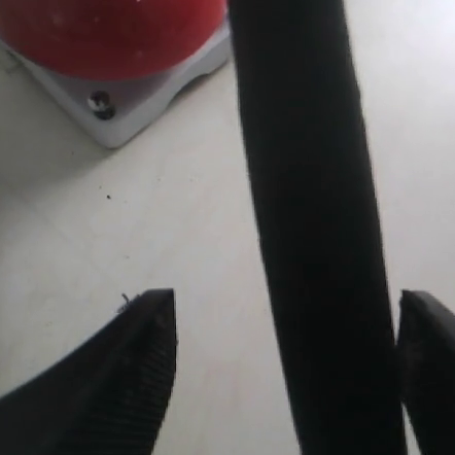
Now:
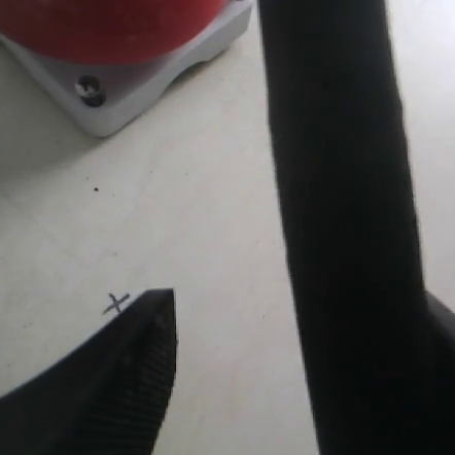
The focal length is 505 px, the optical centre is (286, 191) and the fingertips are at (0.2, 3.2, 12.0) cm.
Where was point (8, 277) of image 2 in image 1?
[31, 279]
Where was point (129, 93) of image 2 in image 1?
[136, 105]
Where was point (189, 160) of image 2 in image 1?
[194, 167]
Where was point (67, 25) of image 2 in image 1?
[78, 45]
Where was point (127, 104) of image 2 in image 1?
[135, 116]
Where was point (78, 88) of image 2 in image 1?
[90, 102]
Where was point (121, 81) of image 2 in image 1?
[129, 95]
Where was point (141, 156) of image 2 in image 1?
[149, 165]
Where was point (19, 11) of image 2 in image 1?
[36, 34]
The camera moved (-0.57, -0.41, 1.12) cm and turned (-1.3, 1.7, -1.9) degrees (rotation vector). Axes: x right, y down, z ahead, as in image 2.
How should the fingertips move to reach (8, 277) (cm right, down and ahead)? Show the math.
Match in image 1: (31, 279)
Lens distortion: small
Without the rotation = (31, 279) rotated by (1.3, -1.7, 1.9) degrees = (10, 260)
Disparity in y = 260 − 277 = -17 px
Pixels from centre = 260 − 191 = 69 px
Depth = (focal length × move down − pixels from centre × move ahead) / disparity = (505 × (-0.41) − 69 × 1.12) / (-17) = (-207.05 − 77.28) / (-17) = -284.33 / (-17) = 16.7 cm
Right of the camera = (x − centre x) × depth / focal length = (8 − 286) × 16.7 / 505 = -9.2 cm
Down from the camera = (y − centre y) × depth / focal length = (277 − 191) × 16.7 / 505 = 2.8 cm
From the fingertips = (right, down, depth) − fingertips = (-9.2, 2.8, 16.7) − (0.2, 3.2, 12.0) = (-9.4, -0.4, 4.7) cm
Between the fingers? no
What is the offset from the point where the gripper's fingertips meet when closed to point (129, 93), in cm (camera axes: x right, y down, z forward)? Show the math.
Match in image 1: (136, 105)
Lens distortion: small
Without the rotation = (136, 105) rotated by (1.3, -1.7, 1.9) degrees = (122, 87)
Disparity in x = 122 − 129 = -7 px, too small to triangulate
Depth ≈ 17.9 cm
Right of the camera = (x − centre x) × depth / focal length = (129 − 286) × 17.9 / 505 = -5.6 cm
Down from the camera = (y − centre y) × depth / focal length = (93 − 191) × 17.9 / 505 = -3.5 cm
From the fingertips = (right, down, depth) − fingertips = (-5.6, -3.5, 17.9) − (0.2, 3.2, 12.0) = (-5.8, -6.7, 5.9) cm
Between the fingers? no
